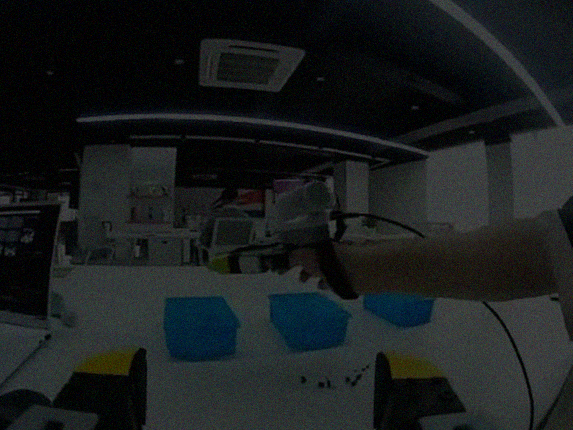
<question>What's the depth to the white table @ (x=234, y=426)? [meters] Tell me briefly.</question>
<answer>Approximately 0.22 m.</answer>
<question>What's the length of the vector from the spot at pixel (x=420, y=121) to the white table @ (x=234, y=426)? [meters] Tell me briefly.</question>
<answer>Around 4.39 m, point to point.</answer>
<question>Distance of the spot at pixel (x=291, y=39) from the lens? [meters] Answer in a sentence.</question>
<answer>The depth is 2.12 m.</answer>
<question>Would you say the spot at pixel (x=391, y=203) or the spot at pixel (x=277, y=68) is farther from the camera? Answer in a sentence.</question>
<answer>That would be the spot at pixel (x=391, y=203).</answer>
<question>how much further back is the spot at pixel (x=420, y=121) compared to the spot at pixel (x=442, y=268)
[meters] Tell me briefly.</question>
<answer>3.43 m behind.</answer>
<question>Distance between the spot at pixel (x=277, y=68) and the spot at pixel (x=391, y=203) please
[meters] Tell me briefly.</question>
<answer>~3.50 m</answer>
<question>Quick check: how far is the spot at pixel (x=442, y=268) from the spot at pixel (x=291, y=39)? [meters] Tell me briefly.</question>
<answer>Estimated: 2.47 m.</answer>
